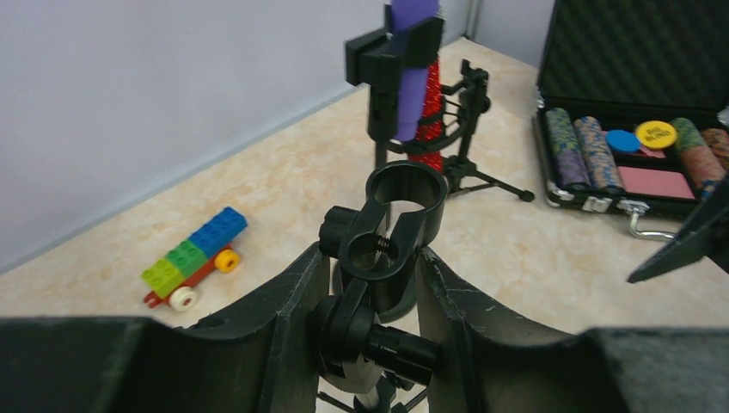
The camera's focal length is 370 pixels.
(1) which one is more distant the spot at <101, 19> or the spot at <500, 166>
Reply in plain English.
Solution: It's the spot at <500, 166>.
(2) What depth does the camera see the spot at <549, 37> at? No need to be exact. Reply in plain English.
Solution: The spot at <549, 37> sits about 60 cm away.
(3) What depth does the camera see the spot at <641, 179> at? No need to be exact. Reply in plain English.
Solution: Roughly 53 cm from the viewpoint.
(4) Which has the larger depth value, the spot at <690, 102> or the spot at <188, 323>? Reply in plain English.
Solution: The spot at <690, 102> is further away.
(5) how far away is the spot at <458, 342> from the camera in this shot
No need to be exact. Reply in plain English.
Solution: Depth: 7 cm.
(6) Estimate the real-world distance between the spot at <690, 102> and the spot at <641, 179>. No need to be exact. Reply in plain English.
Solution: approx 21 cm
